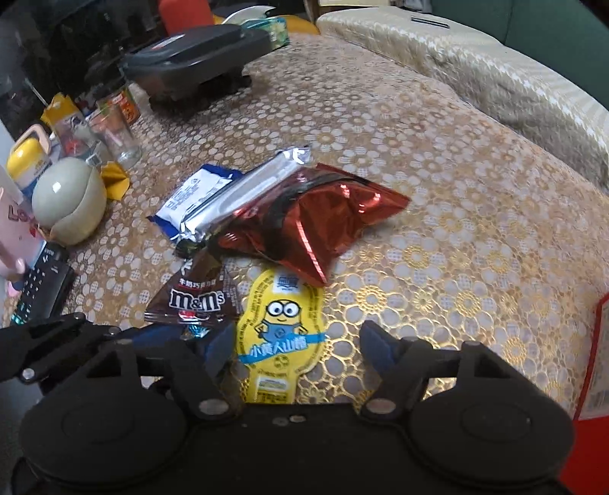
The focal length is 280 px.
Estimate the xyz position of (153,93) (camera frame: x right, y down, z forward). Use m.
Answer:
(-0.212, -0.240, 0.320)

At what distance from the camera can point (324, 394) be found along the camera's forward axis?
149mm

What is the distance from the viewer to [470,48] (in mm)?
600

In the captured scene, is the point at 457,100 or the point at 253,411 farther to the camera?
the point at 457,100

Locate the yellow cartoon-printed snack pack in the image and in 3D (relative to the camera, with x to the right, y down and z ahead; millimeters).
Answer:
(280, 324), at (-11, 38, 165)

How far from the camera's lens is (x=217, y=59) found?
0.245 meters

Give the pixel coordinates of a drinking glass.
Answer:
[118,137]

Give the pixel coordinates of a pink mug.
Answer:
[15,229]

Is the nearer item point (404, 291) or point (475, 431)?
point (475, 431)

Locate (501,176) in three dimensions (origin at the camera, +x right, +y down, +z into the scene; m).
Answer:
(0.197, -0.081, 0.218)

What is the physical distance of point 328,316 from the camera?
0.572 feet

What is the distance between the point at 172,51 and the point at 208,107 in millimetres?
106

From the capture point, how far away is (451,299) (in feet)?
0.550

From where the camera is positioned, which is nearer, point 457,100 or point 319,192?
point 319,192

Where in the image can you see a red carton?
[594, 381]

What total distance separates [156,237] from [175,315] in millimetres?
100

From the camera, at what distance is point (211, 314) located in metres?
0.168

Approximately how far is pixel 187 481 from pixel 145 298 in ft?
0.629

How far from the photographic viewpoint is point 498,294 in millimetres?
162

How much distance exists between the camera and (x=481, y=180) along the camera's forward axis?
0.218 meters

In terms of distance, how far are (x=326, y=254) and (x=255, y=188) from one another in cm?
6.8
